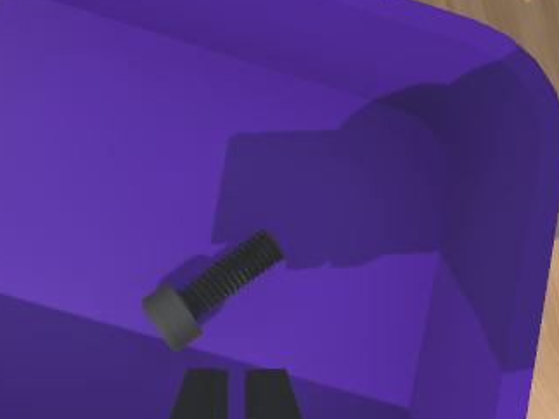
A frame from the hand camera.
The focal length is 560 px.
Can you tell how far the bin at (96, 167) is from the camera in mm?
176
What's the 3D distance the bin at (96, 167) to the bolt at (208, 290) in mm?
56
What's the camera depth reading for the spot at pixel (381, 312) in mm?
184
Checking: how far is the spot at pixel (96, 82) from the spot at pixel (37, 158) in mm?
32
